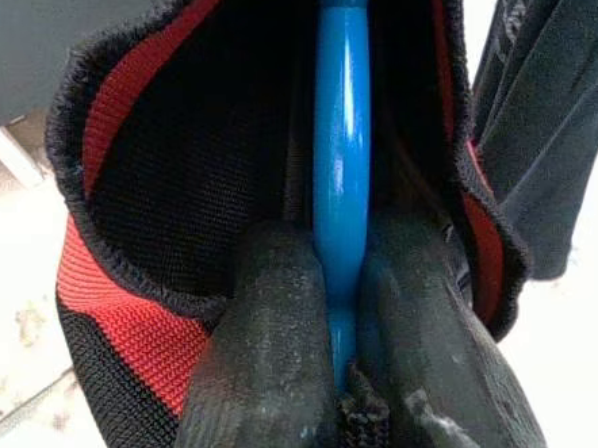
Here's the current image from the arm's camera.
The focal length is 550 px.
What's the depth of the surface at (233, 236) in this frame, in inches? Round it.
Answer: I'd say 4 inches.
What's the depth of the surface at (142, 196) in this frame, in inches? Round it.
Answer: I'd say 4 inches.
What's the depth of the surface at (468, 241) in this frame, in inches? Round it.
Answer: I'd say 4 inches.
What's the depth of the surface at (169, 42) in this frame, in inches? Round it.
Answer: I'd say 3 inches.
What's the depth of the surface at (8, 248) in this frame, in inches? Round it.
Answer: I'd say 40 inches.
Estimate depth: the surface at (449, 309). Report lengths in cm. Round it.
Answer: Looks like 7 centimeters.
